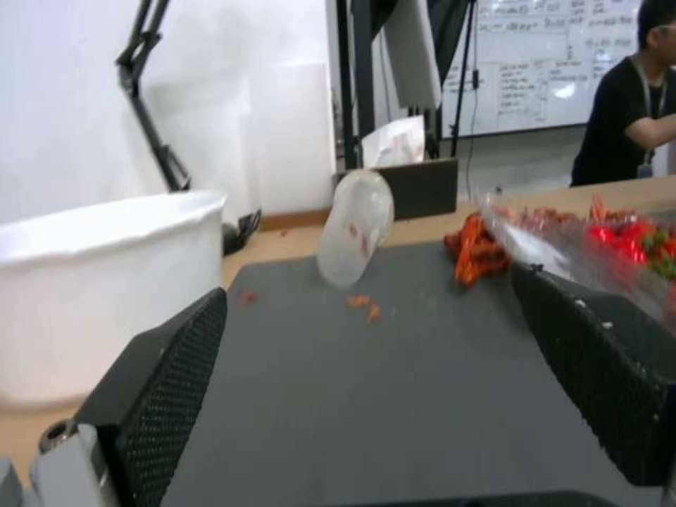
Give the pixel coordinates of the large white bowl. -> 105,282
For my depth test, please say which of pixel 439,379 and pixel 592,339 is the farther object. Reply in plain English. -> Comparing pixel 592,339 and pixel 439,379, the more distant object is pixel 439,379.
